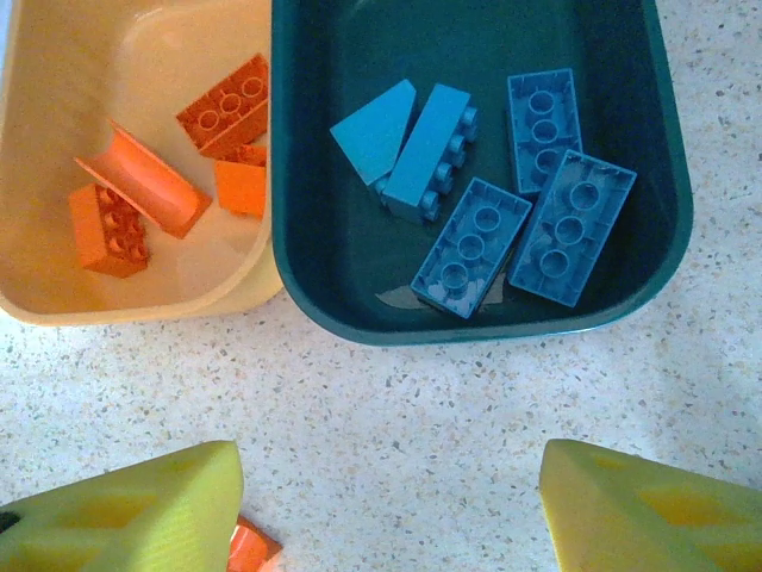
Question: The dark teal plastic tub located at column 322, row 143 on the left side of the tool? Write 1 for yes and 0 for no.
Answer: 1

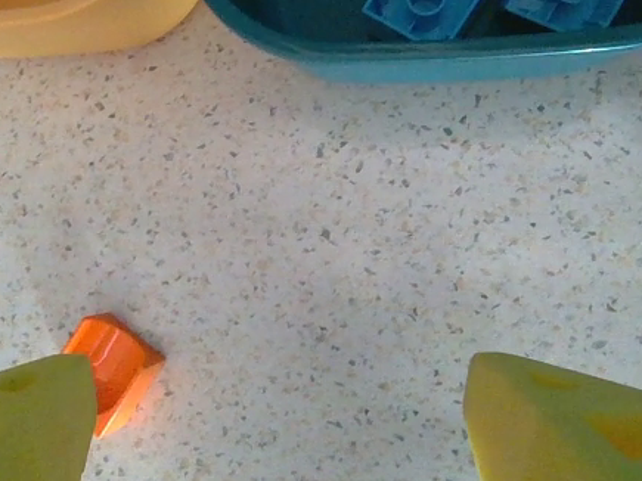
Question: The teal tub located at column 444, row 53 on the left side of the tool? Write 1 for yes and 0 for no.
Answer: 0

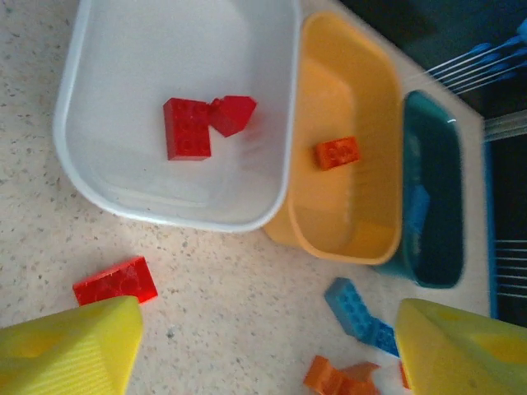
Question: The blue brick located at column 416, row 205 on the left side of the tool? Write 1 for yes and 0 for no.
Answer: 0

